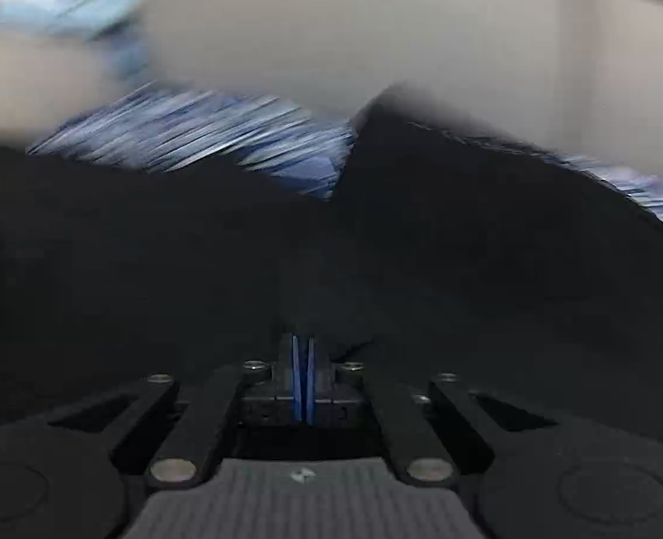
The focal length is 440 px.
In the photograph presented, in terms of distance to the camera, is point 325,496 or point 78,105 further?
point 78,105

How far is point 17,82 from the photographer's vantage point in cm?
45.3

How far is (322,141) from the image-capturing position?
1.446ft

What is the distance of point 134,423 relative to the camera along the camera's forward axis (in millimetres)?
69

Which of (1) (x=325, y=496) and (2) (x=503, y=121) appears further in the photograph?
(2) (x=503, y=121)

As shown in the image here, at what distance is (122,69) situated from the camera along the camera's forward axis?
587mm

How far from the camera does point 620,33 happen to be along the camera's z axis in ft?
1.240

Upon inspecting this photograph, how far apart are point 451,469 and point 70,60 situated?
2.325 ft

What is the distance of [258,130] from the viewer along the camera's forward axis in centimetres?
47.7

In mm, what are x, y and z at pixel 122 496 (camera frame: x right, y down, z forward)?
(-28, 31, 49)

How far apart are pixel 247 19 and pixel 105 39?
266mm

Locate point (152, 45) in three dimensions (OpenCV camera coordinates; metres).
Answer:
(-0.278, -0.349, 0.583)

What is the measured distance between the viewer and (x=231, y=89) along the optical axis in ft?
1.827

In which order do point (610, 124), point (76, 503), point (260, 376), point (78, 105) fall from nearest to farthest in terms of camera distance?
point (76, 503) < point (260, 376) < point (610, 124) < point (78, 105)

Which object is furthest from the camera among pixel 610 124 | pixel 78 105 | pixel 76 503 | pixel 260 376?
pixel 78 105

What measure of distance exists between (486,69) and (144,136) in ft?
1.328

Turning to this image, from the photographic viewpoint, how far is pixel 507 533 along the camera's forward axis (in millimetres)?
44

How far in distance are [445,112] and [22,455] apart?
50.8 cm

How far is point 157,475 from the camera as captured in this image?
0.056 metres

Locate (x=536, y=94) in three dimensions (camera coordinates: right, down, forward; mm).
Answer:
(238, -196, 437)

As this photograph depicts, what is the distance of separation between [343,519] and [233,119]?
20.90 inches

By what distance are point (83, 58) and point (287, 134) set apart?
384 mm

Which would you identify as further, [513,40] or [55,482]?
[513,40]
